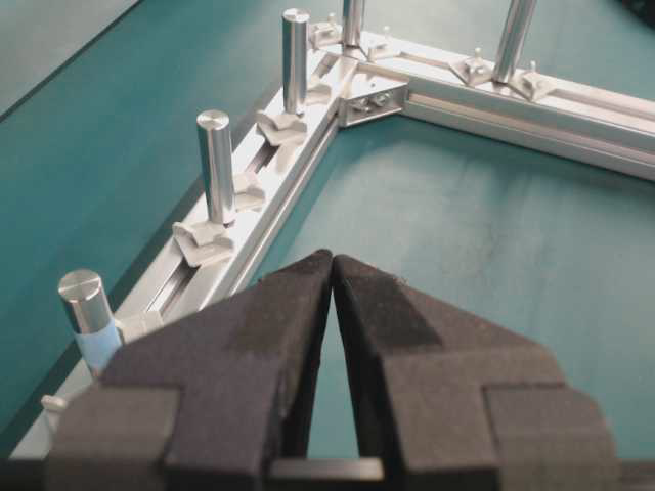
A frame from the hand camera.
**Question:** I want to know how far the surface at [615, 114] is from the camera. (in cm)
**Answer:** around 35.0cm

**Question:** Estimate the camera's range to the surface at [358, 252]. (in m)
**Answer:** around 0.299m

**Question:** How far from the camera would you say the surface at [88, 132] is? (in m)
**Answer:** around 0.349m

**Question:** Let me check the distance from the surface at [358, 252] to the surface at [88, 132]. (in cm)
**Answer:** around 16.3cm

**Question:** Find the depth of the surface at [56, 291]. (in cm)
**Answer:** around 27.9cm

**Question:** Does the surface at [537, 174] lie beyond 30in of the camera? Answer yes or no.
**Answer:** no

